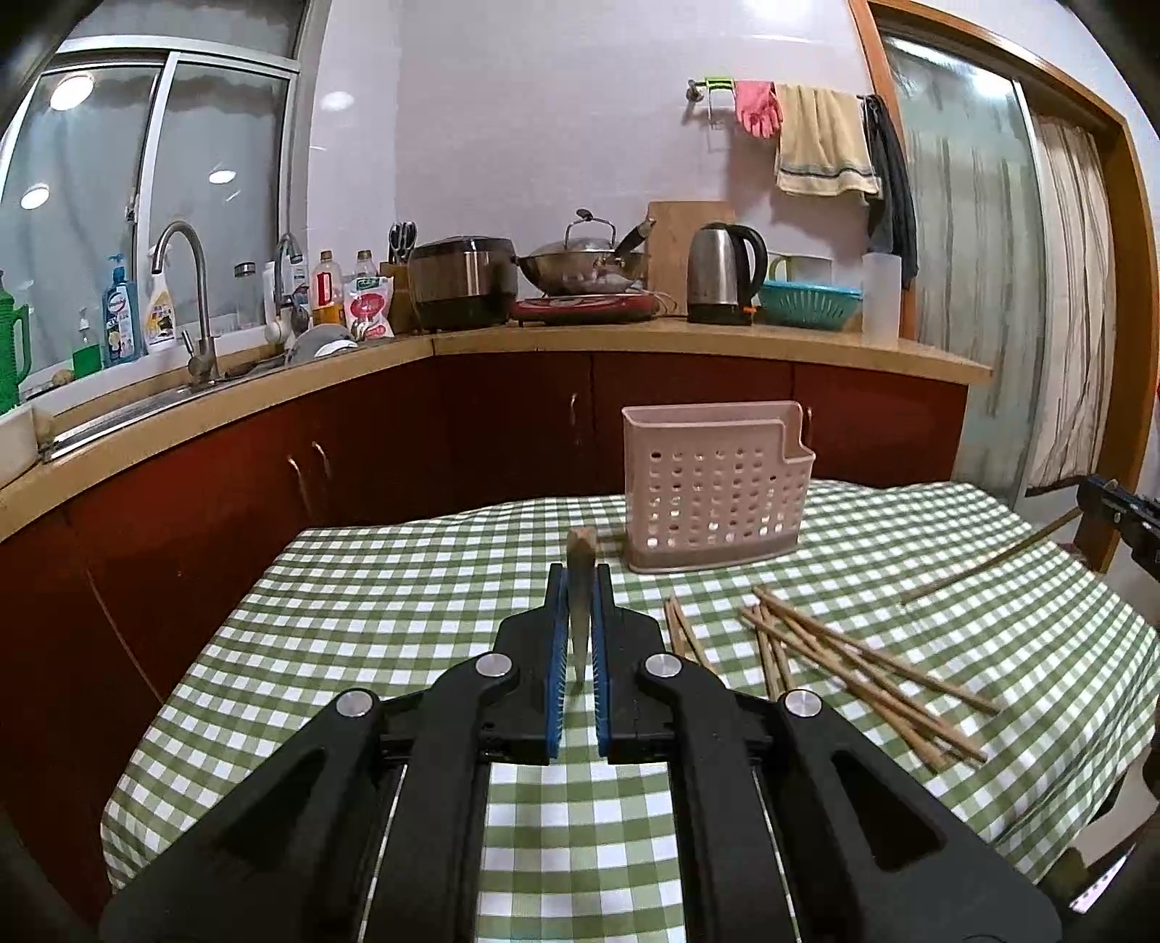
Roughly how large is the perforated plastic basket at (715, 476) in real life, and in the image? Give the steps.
Real span ≈ 15.9 cm
Edge pixels: (717, 404), (722, 565)
Span in the image = sqrt((722 - 717)^2 + (565 - 404)^2) = 161 px
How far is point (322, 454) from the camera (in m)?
0.652
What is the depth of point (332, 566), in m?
0.434
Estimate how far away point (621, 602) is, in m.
0.383
